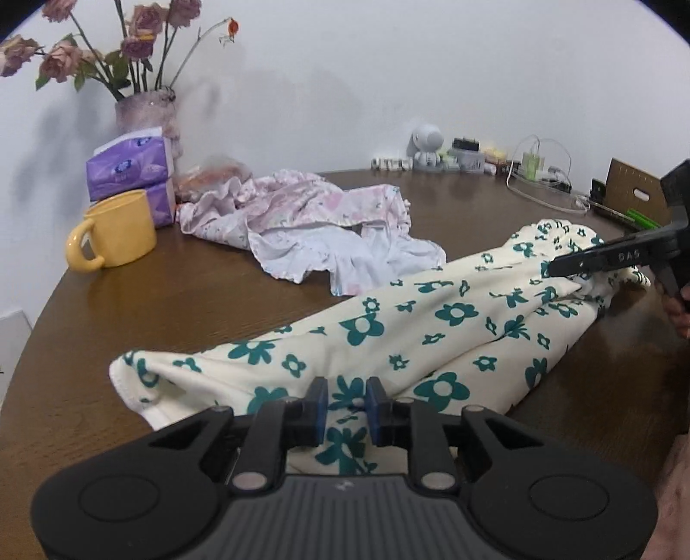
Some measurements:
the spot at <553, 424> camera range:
6.3 in
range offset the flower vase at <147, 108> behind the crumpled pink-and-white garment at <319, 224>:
2.4 in
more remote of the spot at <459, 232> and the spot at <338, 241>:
the spot at <459, 232>
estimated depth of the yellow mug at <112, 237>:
12.2 in
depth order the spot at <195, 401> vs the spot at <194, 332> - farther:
the spot at <194, 332>
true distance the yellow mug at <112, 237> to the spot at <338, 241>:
11.0 in
